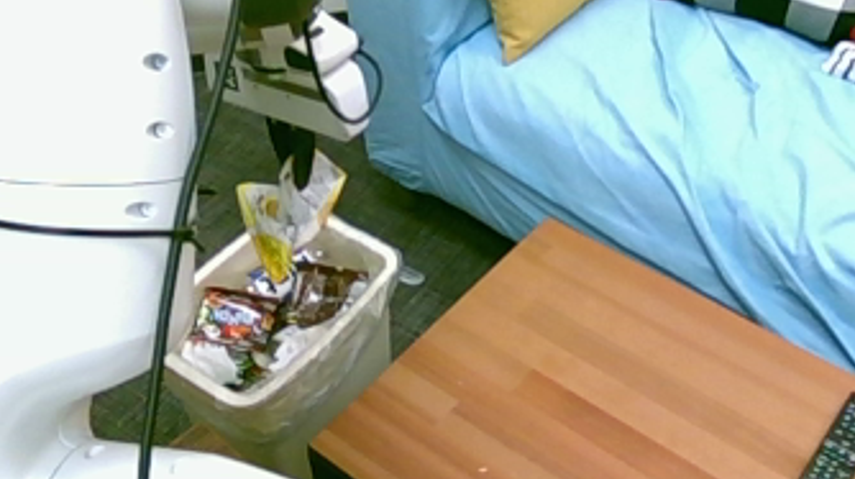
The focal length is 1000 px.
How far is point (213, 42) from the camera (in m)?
0.886
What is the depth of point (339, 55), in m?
0.993
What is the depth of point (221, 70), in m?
1.084
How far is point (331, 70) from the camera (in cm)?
98.9
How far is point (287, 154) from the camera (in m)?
1.115
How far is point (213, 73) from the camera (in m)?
1.093
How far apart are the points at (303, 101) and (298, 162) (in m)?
0.096
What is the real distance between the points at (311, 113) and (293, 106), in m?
0.024
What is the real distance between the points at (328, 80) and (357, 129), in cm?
6.3
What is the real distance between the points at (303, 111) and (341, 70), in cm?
6.7
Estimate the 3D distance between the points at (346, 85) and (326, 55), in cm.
3.9
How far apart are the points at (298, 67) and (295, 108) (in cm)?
7.0
